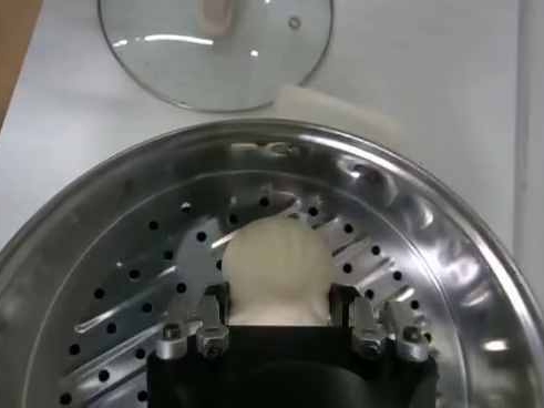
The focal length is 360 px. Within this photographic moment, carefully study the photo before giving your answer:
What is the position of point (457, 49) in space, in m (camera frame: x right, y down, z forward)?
(0.239, -0.200, 0.473)

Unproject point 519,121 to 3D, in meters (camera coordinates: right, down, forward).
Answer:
(0.313, -0.105, 0.465)

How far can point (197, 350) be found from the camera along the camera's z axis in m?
0.15

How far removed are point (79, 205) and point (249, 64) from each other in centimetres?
30.8

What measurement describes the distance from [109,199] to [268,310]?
115mm

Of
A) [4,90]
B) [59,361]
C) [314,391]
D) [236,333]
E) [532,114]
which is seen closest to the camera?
[314,391]

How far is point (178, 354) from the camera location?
0.14 meters

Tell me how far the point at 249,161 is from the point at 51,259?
0.13 m

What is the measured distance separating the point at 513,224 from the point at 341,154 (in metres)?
0.34

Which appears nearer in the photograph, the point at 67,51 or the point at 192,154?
the point at 192,154

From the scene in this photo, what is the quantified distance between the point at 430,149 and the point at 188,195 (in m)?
0.32

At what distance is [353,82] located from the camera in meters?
0.44

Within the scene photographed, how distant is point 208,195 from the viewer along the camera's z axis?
0.830ft

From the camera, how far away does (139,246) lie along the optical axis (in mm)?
240

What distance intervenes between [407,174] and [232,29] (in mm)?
329

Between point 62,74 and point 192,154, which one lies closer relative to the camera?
point 192,154

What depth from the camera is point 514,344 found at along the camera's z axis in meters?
0.19

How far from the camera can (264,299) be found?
0.739 ft

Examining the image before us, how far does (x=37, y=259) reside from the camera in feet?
0.59

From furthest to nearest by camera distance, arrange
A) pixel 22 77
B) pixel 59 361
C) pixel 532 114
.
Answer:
pixel 532 114
pixel 22 77
pixel 59 361

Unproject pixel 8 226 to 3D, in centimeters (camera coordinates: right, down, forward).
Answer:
(-27.5, 2.4, 36.7)

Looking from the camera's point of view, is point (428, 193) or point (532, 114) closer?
point (428, 193)

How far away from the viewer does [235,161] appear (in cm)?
23.5
